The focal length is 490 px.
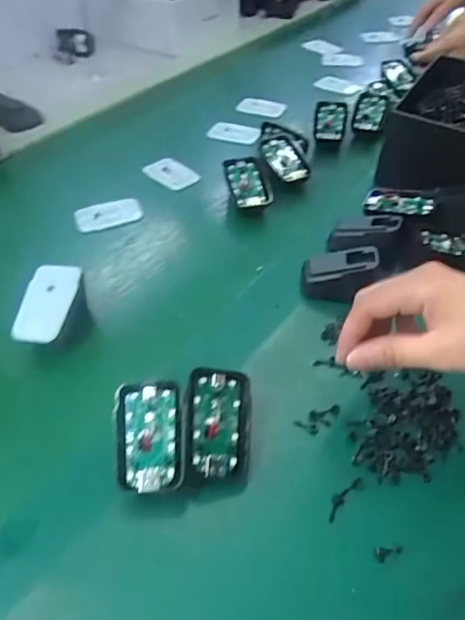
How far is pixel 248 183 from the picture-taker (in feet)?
1.766

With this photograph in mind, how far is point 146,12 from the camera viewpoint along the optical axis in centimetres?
84.9

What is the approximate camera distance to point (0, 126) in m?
0.678

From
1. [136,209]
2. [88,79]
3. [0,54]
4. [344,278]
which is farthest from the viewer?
[0,54]

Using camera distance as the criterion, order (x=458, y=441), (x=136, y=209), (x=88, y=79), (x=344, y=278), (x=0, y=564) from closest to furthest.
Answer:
(x=0, y=564), (x=458, y=441), (x=344, y=278), (x=136, y=209), (x=88, y=79)

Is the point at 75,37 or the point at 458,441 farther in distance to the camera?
the point at 75,37

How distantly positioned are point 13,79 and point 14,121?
170mm

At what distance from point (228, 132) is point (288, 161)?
142 millimetres

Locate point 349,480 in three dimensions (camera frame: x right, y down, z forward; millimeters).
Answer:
(78, 114, 328)

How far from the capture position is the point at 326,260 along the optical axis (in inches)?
17.12

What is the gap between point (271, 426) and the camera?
0.349m

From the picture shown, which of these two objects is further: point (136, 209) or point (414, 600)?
point (136, 209)

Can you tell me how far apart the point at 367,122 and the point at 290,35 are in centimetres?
41.1

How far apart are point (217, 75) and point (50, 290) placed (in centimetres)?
55.0

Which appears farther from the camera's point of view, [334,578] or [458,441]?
[458,441]

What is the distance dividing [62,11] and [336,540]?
994 millimetres

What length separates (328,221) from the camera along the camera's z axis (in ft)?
1.730

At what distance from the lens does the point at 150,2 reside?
82.2 cm

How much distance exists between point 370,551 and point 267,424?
103mm

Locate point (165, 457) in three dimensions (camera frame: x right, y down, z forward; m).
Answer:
(-0.042, 0.093, 0.309)

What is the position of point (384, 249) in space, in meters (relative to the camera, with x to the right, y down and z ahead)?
(0.140, -0.056, 0.450)

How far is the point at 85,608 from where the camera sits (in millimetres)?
278

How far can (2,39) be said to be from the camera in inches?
34.63
